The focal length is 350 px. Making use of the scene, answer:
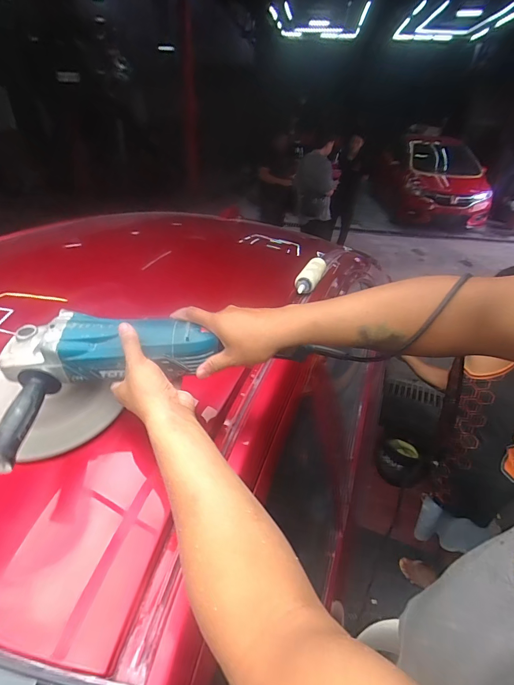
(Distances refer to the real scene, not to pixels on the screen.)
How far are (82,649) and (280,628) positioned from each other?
24.6cm

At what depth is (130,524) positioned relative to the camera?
43.8 cm

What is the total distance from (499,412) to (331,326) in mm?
1129

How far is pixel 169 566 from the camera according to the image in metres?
0.417

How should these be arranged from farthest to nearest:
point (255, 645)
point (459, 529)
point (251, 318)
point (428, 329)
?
point (459, 529), point (251, 318), point (428, 329), point (255, 645)

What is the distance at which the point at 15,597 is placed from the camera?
0.379m

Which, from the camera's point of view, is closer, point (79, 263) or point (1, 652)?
point (1, 652)

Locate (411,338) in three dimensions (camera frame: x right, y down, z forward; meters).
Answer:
(0.176, -0.004, 0.396)

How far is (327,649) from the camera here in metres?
0.220

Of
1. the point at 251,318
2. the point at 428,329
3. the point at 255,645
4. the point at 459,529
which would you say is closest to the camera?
the point at 255,645

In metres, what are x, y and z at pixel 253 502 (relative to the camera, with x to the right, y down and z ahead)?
(-0.004, 0.159, 0.346)

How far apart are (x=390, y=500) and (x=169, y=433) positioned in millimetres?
2089

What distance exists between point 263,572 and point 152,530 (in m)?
0.208

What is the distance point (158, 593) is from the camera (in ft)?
1.307

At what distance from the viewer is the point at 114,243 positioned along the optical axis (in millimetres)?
1636

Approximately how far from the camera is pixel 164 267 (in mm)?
1773

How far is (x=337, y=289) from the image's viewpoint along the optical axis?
4.948ft

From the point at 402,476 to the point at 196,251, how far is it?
178.6 cm

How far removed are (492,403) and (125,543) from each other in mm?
1266

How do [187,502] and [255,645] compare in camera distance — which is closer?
[255,645]

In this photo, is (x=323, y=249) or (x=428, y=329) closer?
(x=428, y=329)

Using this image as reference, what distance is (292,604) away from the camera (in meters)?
0.274

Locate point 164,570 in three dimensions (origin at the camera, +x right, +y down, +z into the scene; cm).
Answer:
(-11.0, 27.0, 41.4)
